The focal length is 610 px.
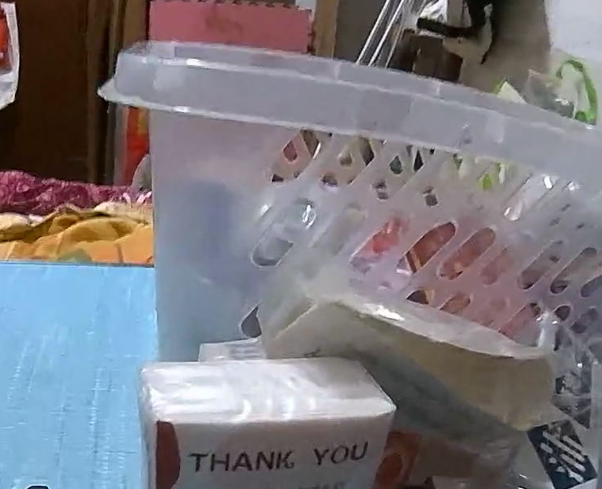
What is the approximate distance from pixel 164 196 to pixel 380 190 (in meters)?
0.07

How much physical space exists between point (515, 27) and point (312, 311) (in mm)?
1387

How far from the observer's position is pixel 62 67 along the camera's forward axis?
83.07 inches

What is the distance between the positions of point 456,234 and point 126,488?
0.440 feet

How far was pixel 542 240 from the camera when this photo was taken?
199mm

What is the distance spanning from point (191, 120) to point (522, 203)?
109mm

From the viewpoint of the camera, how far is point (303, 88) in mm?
166

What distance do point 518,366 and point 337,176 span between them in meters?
0.08

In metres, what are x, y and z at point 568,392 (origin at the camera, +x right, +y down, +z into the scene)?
(0.087, 0.043, 0.178)

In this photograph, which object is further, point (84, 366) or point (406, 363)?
point (84, 366)

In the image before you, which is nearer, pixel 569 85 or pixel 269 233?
pixel 269 233

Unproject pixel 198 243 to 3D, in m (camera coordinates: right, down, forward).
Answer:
(-0.033, 0.000, 0.193)

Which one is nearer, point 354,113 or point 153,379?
point 153,379

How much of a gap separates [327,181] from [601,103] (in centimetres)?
106.1

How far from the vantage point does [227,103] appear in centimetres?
16.6

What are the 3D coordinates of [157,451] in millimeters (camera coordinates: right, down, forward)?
(-27, 39, 108)

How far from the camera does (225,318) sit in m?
0.20

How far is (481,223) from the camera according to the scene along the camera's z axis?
192 mm

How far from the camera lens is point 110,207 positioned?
1116mm

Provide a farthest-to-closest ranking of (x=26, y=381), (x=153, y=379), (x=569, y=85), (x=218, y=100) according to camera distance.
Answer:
(x=569, y=85) → (x=26, y=381) → (x=218, y=100) → (x=153, y=379)

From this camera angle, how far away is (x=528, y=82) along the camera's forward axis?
3.713 feet

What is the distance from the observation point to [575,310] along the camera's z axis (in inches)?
8.38

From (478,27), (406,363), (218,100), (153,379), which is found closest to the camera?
(153,379)
